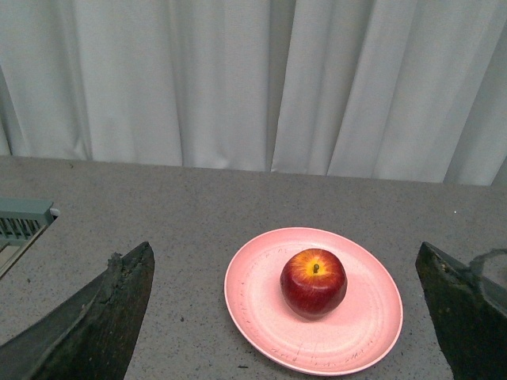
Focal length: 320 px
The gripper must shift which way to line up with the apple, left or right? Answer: Right
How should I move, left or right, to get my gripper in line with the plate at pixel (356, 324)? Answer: Right
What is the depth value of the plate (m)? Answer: 0.393 metres
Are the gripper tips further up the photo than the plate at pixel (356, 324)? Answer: Yes
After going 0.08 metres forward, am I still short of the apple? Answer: Yes
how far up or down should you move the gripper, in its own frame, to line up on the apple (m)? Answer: 0.201 metres down
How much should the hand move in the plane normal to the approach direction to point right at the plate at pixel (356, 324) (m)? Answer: 0.120 metres right, 0.270 metres down
